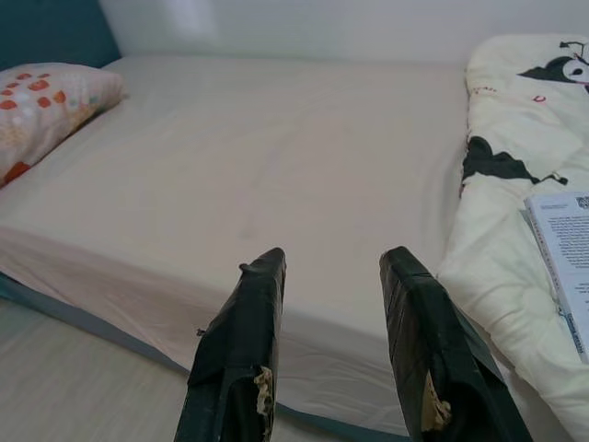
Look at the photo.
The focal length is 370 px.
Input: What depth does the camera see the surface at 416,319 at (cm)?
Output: 7.2 cm
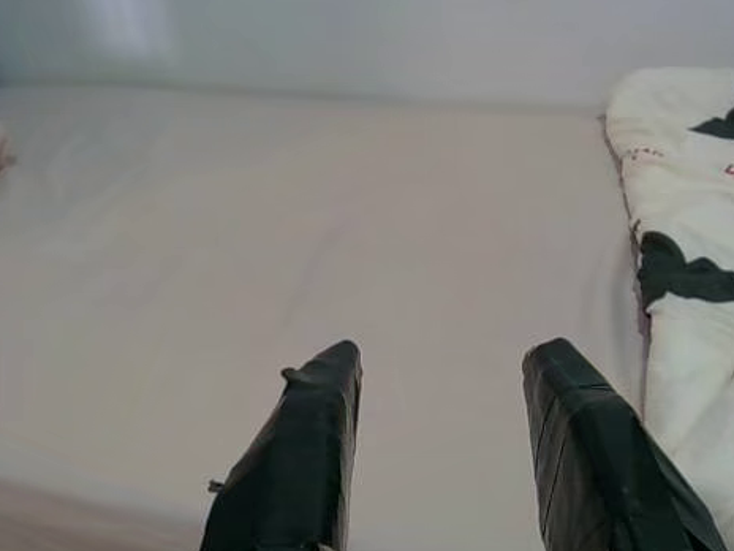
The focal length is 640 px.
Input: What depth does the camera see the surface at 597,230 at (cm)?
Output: 77.4 cm
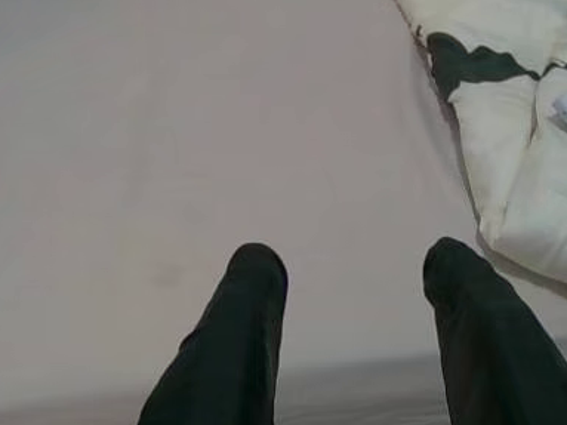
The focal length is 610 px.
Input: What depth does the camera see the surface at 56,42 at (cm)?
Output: 89.0 cm
